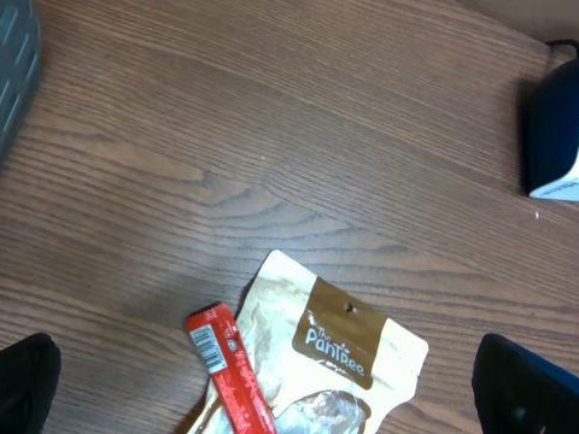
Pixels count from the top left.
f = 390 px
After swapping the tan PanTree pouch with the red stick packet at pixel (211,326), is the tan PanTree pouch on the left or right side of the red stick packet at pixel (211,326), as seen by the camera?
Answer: Left
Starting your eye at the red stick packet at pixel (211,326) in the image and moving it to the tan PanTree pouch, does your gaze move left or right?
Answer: Right
